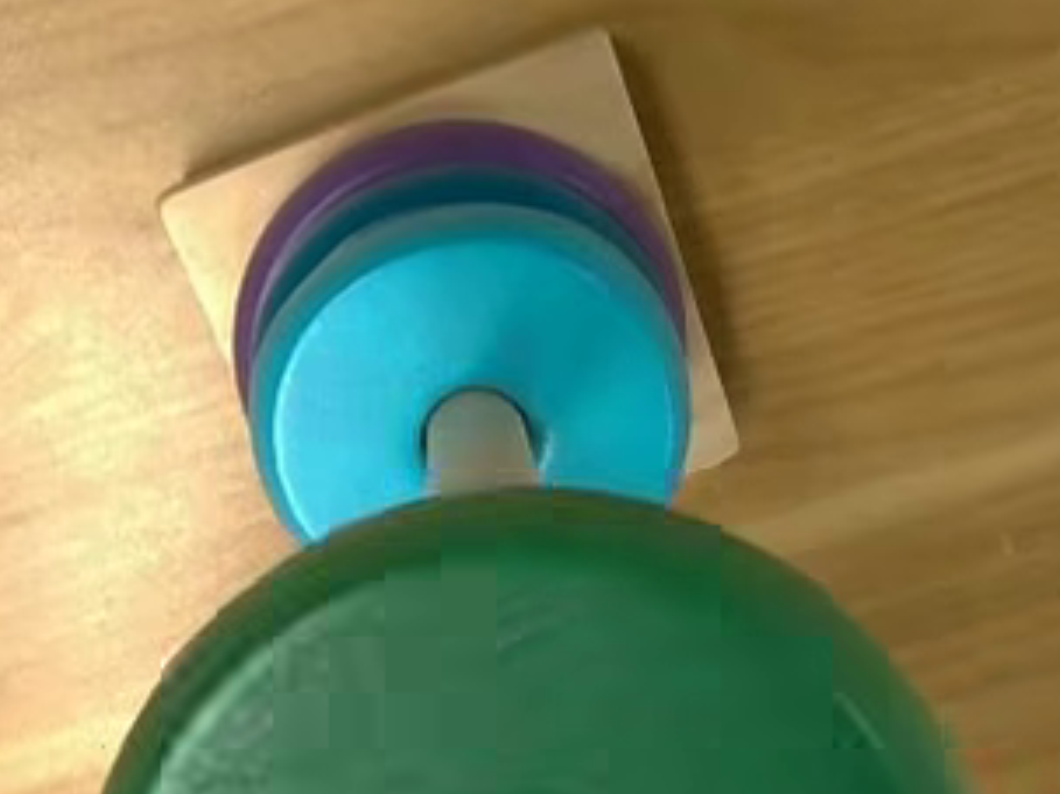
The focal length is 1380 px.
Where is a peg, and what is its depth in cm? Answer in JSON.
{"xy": [474, 445], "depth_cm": 17.9}
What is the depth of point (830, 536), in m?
0.290
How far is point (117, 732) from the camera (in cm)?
29.6
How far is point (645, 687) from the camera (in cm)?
8.3
